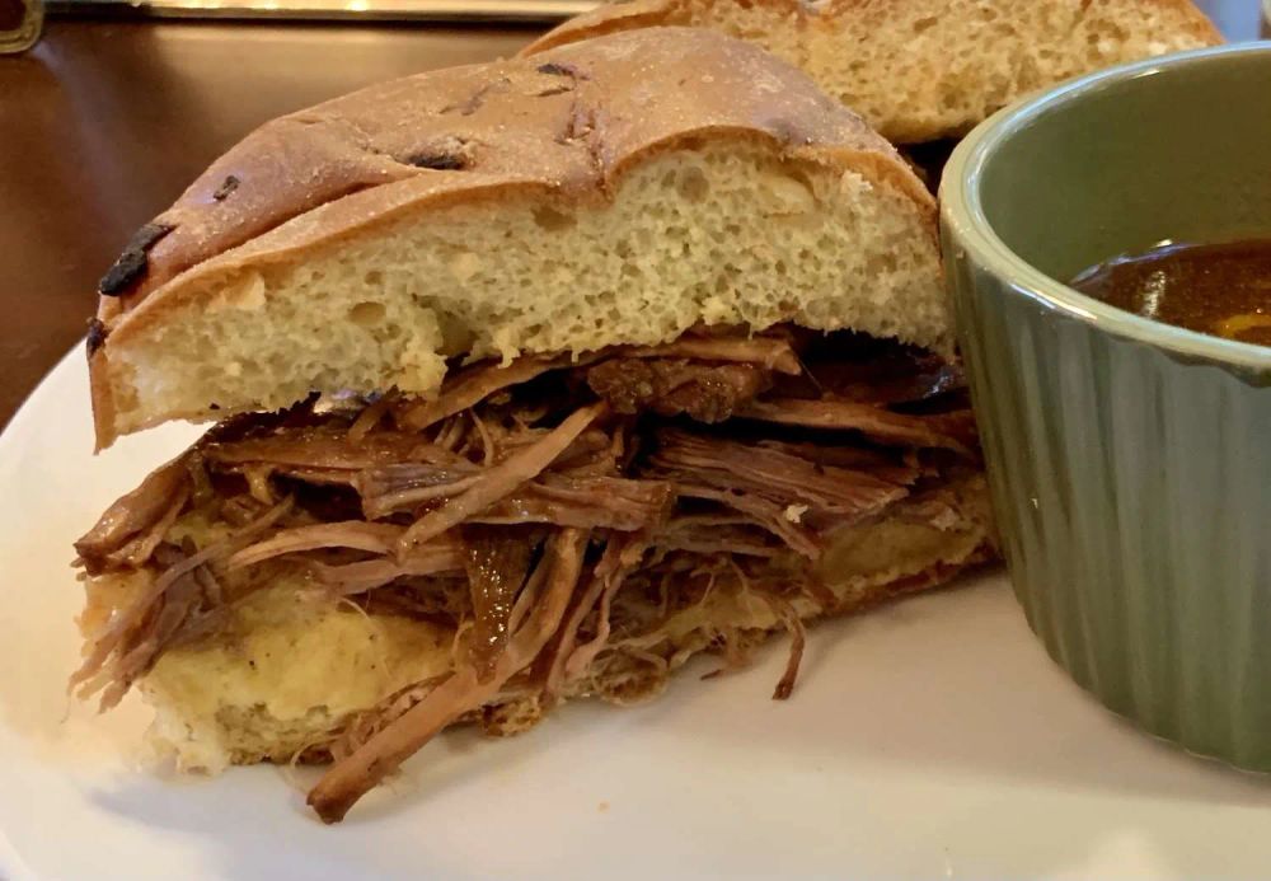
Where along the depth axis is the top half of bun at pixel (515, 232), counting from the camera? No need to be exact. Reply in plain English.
Relative to the camera, the top half of bun at pixel (515, 232) sits at a depth of 0.22 m.
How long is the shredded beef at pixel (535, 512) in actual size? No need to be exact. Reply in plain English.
From one end to the other, the shredded beef at pixel (535, 512) is roughly 0.12 m.
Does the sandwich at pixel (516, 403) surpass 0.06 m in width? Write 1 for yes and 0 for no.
1
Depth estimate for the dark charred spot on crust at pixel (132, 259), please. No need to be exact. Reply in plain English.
From the viewpoint of this photo, the dark charred spot on crust at pixel (132, 259) is 0.23 m away.
